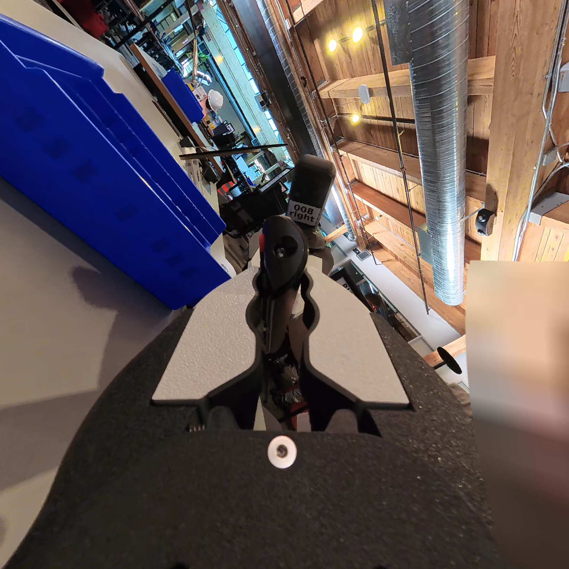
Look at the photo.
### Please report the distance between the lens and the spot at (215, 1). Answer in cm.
Approx. 473 centimetres

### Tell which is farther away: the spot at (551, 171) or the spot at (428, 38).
The spot at (551, 171)

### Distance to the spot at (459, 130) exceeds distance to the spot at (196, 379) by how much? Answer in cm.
Approx. 216 centimetres

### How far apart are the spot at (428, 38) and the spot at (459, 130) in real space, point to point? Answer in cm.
Approx. 80 centimetres

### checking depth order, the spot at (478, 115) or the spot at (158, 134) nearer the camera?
The spot at (158, 134)

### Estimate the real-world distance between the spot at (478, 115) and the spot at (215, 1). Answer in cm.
Approx. 550 centimetres

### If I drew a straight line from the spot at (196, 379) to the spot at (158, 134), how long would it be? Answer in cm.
Approx. 122 centimetres

